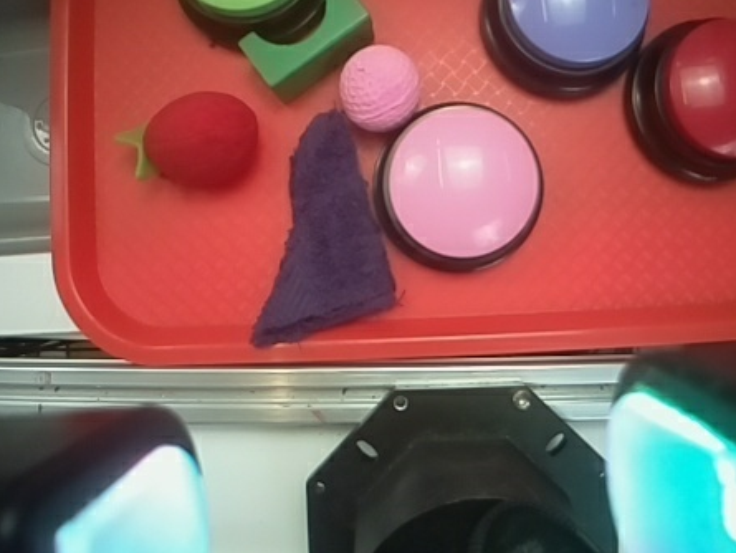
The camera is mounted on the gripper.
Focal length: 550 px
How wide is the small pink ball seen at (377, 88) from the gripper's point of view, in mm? 38 mm
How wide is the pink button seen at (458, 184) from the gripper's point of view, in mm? 80 mm
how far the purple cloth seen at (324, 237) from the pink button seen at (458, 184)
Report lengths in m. 0.073 m
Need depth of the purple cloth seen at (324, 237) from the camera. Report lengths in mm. 276 mm
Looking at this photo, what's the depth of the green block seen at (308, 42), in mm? 259 mm
